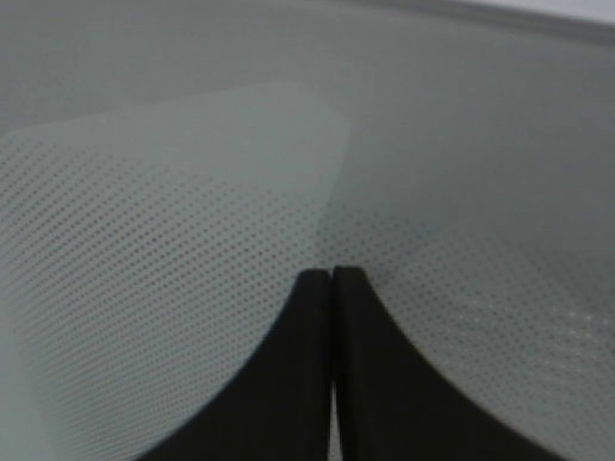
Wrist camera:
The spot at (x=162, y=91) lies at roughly 5.1 inches from the camera.
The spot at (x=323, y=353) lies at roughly 3.5 inches from the camera.
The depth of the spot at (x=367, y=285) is 4.3 inches.
